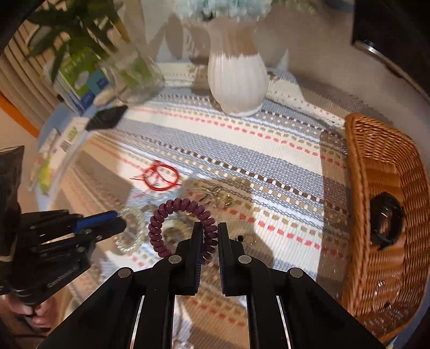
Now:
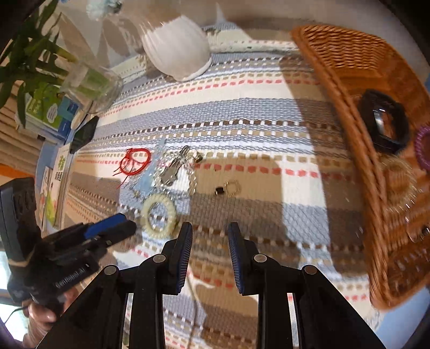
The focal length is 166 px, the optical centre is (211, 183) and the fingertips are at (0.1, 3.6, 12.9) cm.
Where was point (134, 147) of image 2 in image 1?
[162, 161]
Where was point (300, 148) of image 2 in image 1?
[314, 222]
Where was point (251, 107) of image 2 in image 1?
[286, 171]
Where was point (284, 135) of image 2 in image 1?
[304, 207]
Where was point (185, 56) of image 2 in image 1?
[244, 95]
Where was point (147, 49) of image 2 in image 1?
[212, 71]
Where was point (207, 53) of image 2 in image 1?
[263, 98]
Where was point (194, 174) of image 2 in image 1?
[220, 215]
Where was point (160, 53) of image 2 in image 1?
[223, 81]
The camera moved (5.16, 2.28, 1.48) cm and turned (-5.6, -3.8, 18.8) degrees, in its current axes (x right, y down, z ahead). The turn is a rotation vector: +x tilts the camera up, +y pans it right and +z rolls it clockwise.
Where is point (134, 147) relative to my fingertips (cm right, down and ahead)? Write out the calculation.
Match in image 1: (162, 161)
Lens distortion: too large to triangulate
Depth by eye ≈ 24.4 cm
Right of the camera ≈ -12.6 cm
Down from the camera ≈ -5.8 cm
Offset = (right, down, depth) − fingertips = (-12.6, -5.8, 24.4) − (0.1, 3.6, 12.9) = (-12.7, -9.4, 11.5) cm
Is that point where the fingertips would close? no
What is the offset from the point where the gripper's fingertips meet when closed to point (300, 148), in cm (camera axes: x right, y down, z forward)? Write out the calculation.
Match in image 1: (314, 222)
Lens distortion: too large to triangulate
Depth by eye ≈ 14.9 cm
Right of the camera ≈ 9.0 cm
Down from the camera ≈ -3.5 cm
Offset = (right, down, depth) − fingertips = (9.0, -3.5, 14.9) − (0.1, 3.6, 12.9) = (8.9, -7.1, 2.0) cm
Is that point where the fingertips would close? no
